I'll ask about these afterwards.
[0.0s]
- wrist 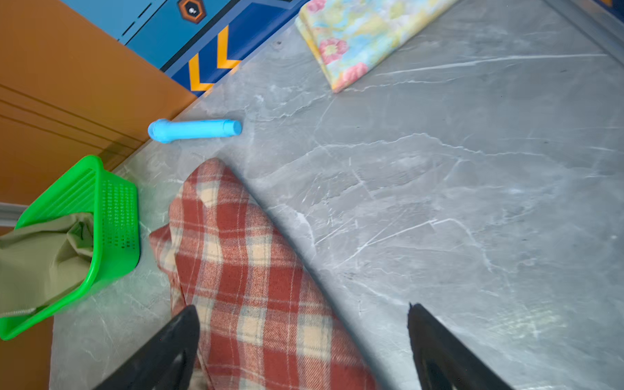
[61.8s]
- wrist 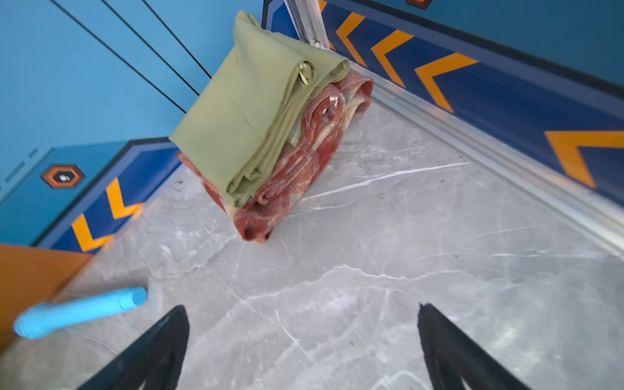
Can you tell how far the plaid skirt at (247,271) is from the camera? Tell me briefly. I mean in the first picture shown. 34.0 cm or so.
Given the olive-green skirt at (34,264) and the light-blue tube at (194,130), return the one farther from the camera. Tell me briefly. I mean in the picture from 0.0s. The olive-green skirt is further away.
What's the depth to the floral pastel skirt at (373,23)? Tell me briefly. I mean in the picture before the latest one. Depth: 32.0 cm.
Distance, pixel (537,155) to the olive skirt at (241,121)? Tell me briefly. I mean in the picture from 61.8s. ~35.9 cm
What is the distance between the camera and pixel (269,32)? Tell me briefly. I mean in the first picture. The depth is 46.6 cm.
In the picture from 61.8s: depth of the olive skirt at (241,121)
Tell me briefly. 28.4 cm.
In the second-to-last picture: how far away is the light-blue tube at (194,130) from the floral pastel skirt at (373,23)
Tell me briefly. Straight line: 35.4 cm.
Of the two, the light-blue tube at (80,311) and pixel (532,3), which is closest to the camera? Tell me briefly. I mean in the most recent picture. Pixel (532,3), I think.
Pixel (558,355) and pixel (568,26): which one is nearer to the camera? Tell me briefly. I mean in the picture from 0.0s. Pixel (558,355) sits closer.
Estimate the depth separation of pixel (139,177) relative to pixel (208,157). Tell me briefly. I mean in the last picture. About 12.5 cm further away.
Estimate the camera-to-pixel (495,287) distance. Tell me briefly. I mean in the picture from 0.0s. The depth is 24.8 cm.
